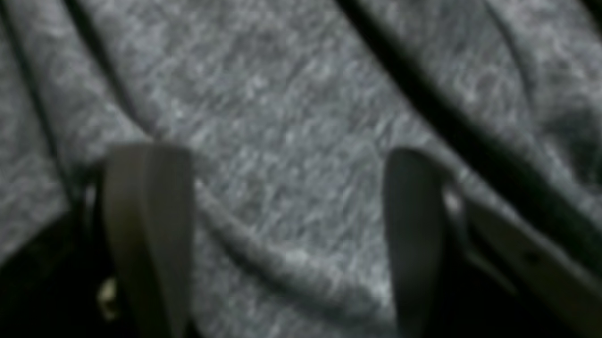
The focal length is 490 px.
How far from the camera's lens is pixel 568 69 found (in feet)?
0.595

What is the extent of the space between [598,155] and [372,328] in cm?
10.2

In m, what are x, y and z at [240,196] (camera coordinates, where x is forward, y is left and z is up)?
(0.146, 0.018, -0.009)

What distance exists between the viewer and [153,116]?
145mm

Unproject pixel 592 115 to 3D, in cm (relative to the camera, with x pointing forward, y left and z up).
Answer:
(17.9, -10.3, 1.8)

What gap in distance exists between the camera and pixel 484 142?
16.4 centimetres

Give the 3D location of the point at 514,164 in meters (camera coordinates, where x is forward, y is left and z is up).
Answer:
(0.163, -0.070, 0.001)

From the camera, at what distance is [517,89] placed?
0.173 meters

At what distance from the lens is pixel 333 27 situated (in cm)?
16.7

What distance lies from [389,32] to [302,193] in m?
0.062

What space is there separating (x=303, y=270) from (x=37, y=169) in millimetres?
81

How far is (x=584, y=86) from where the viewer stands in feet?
0.595

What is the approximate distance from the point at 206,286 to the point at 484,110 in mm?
105

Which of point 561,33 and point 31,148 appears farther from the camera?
point 561,33

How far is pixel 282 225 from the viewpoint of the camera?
14.8 cm

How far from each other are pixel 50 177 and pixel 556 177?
15.6 cm

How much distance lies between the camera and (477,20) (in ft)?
0.576

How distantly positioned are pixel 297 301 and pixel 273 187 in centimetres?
3.5

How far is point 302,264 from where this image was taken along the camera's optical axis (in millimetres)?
147
